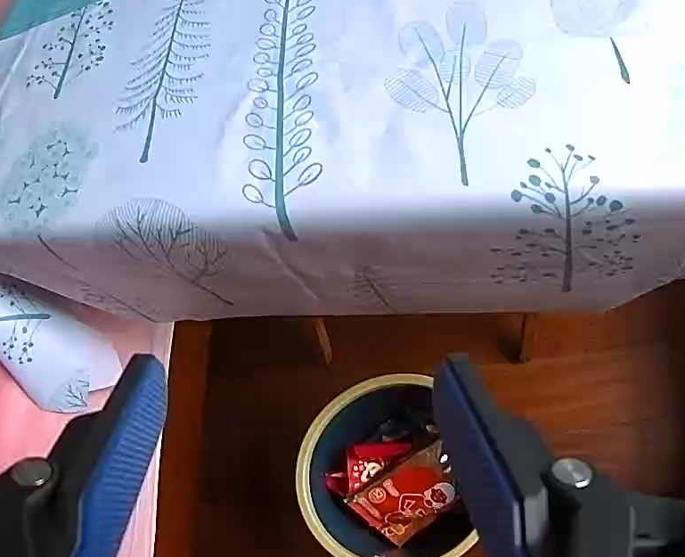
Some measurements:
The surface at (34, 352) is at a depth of forty-four centimetres.
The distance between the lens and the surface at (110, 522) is eight centimetres.
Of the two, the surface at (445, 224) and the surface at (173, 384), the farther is the surface at (173, 384).
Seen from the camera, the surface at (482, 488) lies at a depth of nine centimetres.
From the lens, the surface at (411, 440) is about sixty-nine centimetres away.
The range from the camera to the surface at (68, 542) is seven centimetres.
